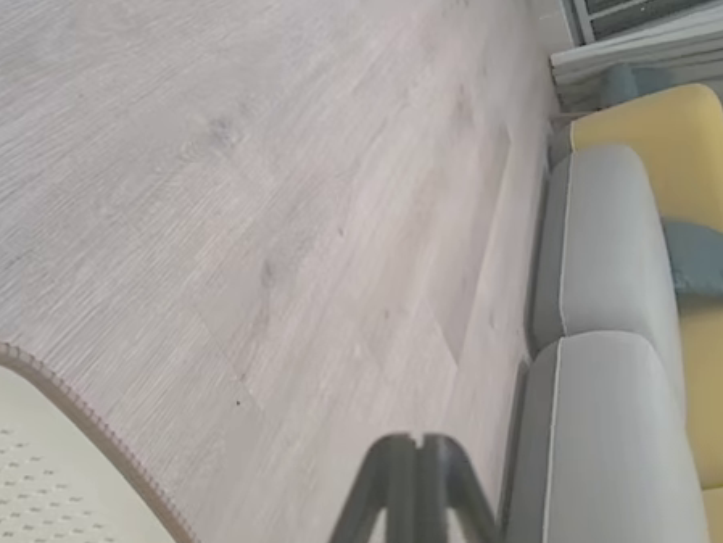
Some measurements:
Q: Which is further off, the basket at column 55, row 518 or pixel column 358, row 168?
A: pixel column 358, row 168
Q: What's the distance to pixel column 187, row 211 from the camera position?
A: around 89.8 centimeters
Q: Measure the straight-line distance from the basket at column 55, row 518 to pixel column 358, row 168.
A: around 95.6 centimeters
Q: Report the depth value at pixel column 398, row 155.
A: around 160.6 centimeters
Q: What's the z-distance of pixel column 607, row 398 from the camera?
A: around 175.0 centimeters
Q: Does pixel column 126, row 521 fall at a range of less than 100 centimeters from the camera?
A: yes
